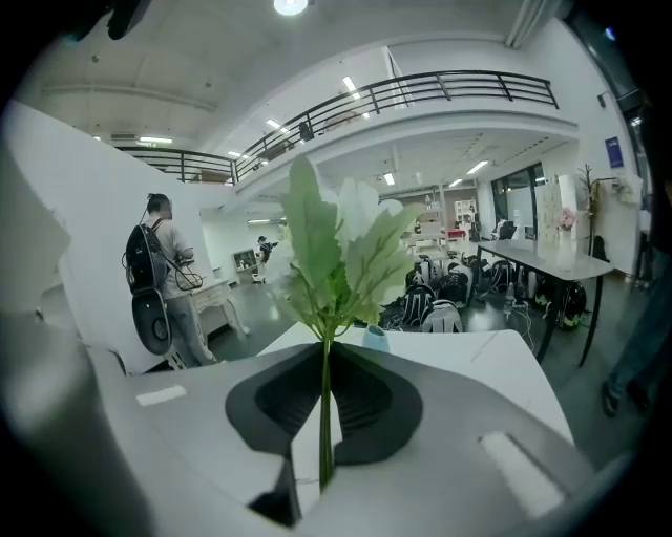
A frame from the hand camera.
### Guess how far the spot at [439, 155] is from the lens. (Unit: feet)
8.8 feet

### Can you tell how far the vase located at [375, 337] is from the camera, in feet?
0.9 feet

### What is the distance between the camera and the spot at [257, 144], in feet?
9.9 feet

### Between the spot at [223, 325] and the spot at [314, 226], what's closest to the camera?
the spot at [314, 226]

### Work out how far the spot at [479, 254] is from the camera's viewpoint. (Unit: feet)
4.1 feet

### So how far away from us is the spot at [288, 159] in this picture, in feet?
8.7 feet

